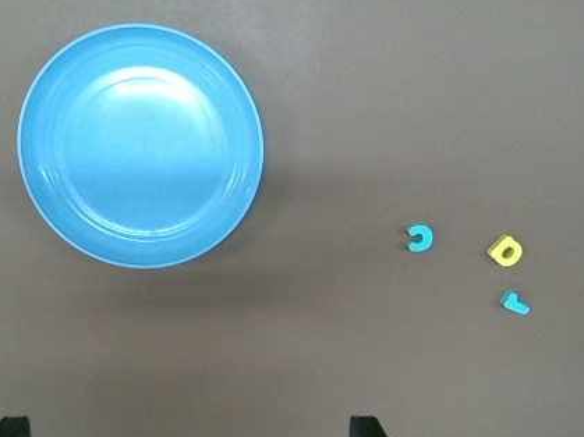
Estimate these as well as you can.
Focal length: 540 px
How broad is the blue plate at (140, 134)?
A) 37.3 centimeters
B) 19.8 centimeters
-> B
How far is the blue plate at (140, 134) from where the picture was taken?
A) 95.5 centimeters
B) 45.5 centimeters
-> B
